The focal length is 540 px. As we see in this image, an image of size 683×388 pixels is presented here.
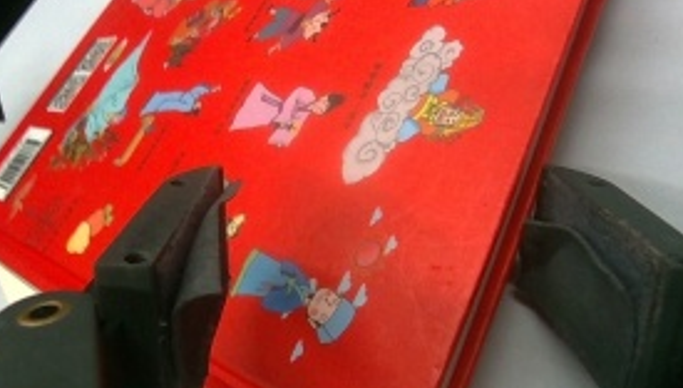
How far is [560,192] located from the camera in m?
0.087

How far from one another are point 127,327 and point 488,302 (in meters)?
0.054

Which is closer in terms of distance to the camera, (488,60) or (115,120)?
(488,60)

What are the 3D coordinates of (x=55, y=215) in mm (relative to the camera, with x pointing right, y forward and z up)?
(-107, 199, -8)

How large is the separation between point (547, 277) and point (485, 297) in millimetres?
10

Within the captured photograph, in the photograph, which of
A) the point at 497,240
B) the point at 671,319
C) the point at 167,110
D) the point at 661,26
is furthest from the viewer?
the point at 167,110

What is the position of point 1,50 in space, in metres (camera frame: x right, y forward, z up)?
(-0.284, 0.436, 0.119)

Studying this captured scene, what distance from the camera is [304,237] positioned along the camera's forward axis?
0.113 meters

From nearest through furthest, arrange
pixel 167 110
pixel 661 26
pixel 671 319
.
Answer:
pixel 671 319
pixel 661 26
pixel 167 110

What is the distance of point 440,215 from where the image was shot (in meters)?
0.094

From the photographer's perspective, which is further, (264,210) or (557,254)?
(264,210)

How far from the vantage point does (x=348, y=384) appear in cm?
8.9

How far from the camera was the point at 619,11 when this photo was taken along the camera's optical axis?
126mm

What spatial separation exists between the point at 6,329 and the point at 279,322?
49 millimetres

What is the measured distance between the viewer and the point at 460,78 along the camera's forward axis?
11.1 centimetres

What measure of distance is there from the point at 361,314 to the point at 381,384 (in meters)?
0.012

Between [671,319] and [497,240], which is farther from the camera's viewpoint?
[497,240]

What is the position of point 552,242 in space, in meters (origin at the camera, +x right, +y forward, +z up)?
(0.033, 0.085, -0.007)

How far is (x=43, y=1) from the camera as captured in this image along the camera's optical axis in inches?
17.31

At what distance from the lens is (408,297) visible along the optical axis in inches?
3.55

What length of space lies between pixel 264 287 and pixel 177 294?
0.128 ft

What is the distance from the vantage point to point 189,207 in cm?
8.2

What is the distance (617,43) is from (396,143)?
0.194 feet
